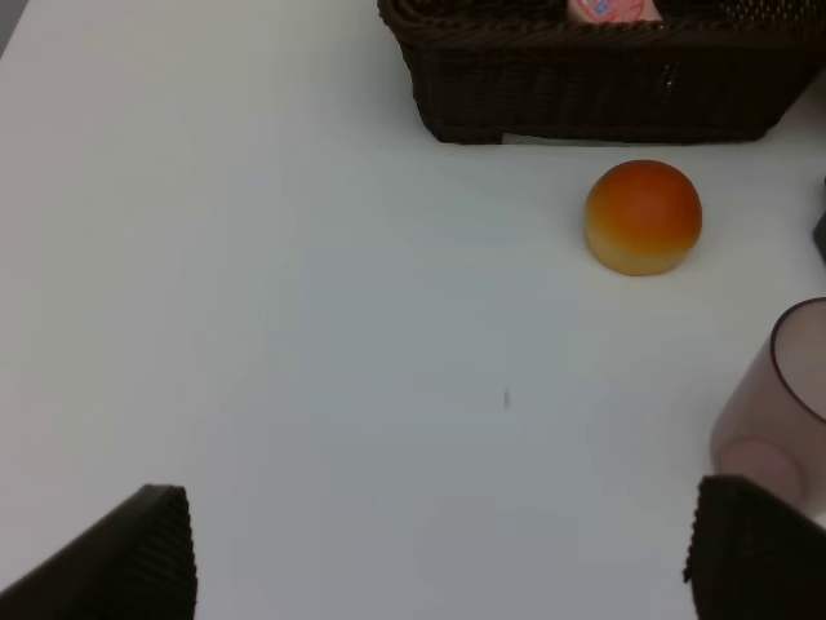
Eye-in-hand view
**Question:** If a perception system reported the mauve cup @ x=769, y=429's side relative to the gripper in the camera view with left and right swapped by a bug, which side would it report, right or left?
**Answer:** left

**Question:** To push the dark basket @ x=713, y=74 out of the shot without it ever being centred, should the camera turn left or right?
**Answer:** left

